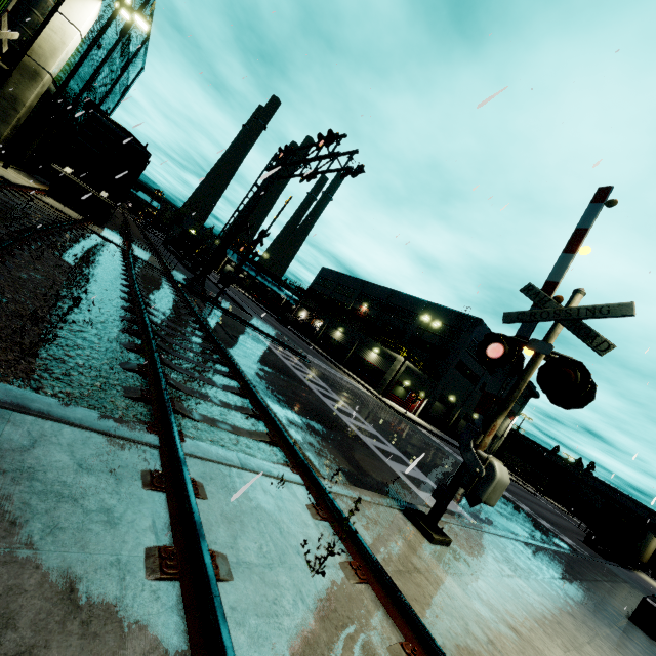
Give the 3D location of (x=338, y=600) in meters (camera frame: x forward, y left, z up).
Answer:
(2.91, -0.10, -2.42)

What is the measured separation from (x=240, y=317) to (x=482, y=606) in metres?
17.5

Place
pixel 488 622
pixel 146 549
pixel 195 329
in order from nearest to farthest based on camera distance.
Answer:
1. pixel 146 549
2. pixel 488 622
3. pixel 195 329

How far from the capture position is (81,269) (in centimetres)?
846

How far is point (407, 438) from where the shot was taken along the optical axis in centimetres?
1866

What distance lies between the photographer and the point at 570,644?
5.23 metres

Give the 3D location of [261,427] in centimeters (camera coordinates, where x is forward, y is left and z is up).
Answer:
(571, 115, -174)

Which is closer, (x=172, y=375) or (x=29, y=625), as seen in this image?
(x=29, y=625)

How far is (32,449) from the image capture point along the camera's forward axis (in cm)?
238

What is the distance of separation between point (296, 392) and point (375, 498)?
19.9 feet

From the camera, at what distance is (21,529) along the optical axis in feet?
6.10

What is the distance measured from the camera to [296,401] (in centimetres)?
1016

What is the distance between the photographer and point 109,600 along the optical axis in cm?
181

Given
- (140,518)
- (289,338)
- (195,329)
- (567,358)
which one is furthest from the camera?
(289,338)

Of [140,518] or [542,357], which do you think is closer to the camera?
[140,518]

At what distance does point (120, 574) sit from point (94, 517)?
450mm

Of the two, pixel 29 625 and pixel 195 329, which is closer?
pixel 29 625

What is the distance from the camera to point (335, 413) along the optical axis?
12.2 metres

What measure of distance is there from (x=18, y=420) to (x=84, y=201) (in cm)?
1977

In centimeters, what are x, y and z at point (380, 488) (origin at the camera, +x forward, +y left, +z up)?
(744, -120, -364)

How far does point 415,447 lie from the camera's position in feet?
56.5

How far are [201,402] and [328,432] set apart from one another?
4.76 m

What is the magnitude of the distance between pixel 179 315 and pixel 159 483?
833cm
